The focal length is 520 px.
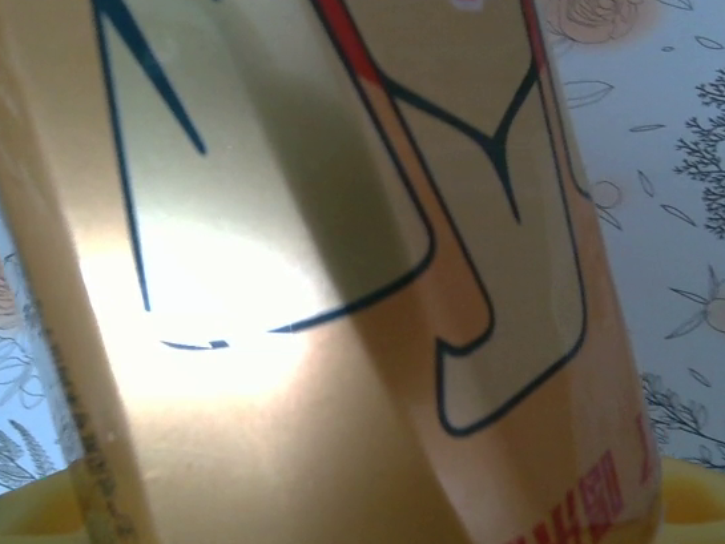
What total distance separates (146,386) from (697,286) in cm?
13.9

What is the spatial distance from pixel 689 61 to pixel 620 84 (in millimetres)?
20

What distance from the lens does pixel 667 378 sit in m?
0.13

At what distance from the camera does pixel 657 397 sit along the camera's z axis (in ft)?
0.43

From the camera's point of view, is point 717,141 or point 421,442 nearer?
point 421,442

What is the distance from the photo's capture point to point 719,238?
13.6 cm

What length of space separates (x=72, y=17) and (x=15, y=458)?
0.16m

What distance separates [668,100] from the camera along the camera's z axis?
0.14 meters

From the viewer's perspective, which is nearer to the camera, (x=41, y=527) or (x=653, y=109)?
(x=41, y=527)

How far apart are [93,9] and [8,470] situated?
0.17m

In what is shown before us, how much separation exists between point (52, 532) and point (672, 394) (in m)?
0.14

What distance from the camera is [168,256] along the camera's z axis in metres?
0.05

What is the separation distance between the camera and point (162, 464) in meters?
0.05

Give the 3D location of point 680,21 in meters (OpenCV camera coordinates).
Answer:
(0.094, -0.074, 0.149)

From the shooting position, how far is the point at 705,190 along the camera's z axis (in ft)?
0.46

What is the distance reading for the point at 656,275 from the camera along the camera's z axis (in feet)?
0.45

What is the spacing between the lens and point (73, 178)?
0.05 m

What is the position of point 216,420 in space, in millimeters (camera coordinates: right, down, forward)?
(-13, 14, 48)

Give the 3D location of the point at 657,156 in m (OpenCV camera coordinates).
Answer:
(0.083, -0.033, 0.143)

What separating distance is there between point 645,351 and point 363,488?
0.366 feet

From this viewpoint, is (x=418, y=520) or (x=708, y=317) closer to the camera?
(x=418, y=520)
